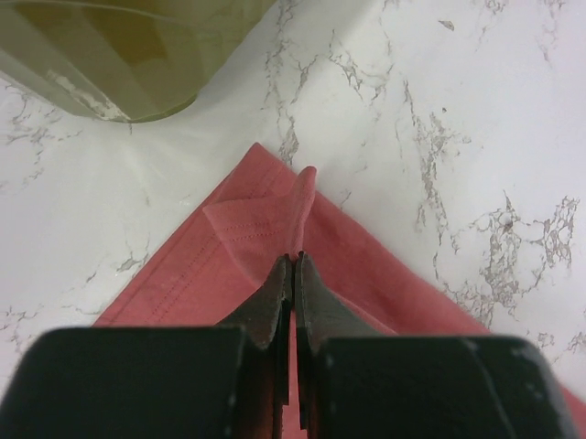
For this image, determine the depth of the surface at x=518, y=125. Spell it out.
twenty-five centimetres

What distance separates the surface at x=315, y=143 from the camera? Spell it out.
twenty-three centimetres

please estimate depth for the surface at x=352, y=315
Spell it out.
nine centimetres

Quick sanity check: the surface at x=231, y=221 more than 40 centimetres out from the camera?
no

